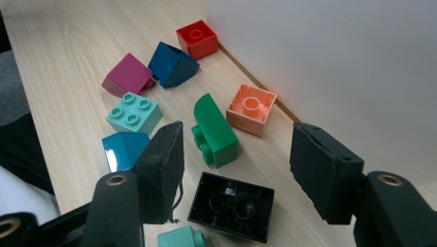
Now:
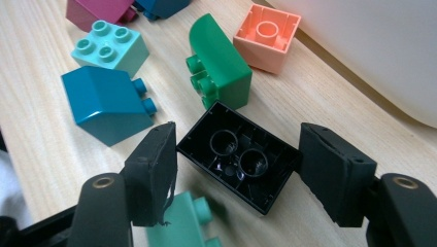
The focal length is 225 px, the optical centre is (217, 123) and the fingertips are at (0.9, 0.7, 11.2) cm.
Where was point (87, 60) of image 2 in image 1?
[117, 123]
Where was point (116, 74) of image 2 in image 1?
[140, 136]
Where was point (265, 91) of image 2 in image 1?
[251, 148]
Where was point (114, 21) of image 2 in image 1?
[138, 90]
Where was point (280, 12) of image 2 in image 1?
[262, 91]
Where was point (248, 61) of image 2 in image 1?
[239, 126]
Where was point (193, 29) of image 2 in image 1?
[196, 105]
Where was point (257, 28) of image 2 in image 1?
[244, 102]
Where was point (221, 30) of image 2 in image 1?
[216, 106]
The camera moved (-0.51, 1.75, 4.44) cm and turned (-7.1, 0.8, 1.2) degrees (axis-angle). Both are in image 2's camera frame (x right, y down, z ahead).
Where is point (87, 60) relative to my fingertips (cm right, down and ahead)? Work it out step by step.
In image 1: (117, 123)
Lens distortion: small
Without the rotation = (117, 123) rotated by (7.1, -0.8, -1.2) degrees = (112, 97)
Disparity in y = 97 - 60 = 37 px
Pixels from centre = 97 - 123 = -26 px
Depth = (focal length * move down - pixels from centre * move ahead) / disparity = (225 * 1.75 - (-26) * 4.44) / 37 = (393.75 - (-115.44)) / 37 = 509.19 / 37 = 13.8 cm
Right of the camera = (x - centre x) * depth / focal length = (87 - 217) * 13.8 / 225 = -8.0 cm
Down from the camera = (y - centre y) * depth / focal length = (60 - 123) * 13.8 / 225 = -3.9 cm
From the fingertips = (right, down, depth) - fingertips = (-8.0, -3.9, 13.8) - (0.9, 0.7, 11.2) = (-8.9, -4.6, 2.6) cm
Between the fingers? no
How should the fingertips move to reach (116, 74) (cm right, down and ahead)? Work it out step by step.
In image 1: (140, 136)
Lens distortion: small
Without the rotation = (140, 136) rotated by (7.1, -0.8, -1.2) degrees = (136, 110)
Disparity in y = 110 - 74 = 36 px
Pixels from centre = 110 - 123 = -13 px
Depth = (focal length * move down - pixels from centre * move ahead) / disparity = (225 * 1.75 - (-13) * 4.44) / 36 = (393.75 - (-57.72)) / 36 = 451.47 / 36 = 12.5 cm
Right of the camera = (x - centre x) * depth / focal length = (116 - 217) * 12.5 / 225 = -5.6 cm
Down from the camera = (y - centre y) * depth / focal length = (74 - 123) * 12.5 / 225 = -2.7 cm
From the fingertips = (right, down, depth) - fingertips = (-5.6, -2.7, 12.5) - (0.9, 0.7, 11.2) = (-6.5, -3.4, 1.3) cm
Between the fingers? no
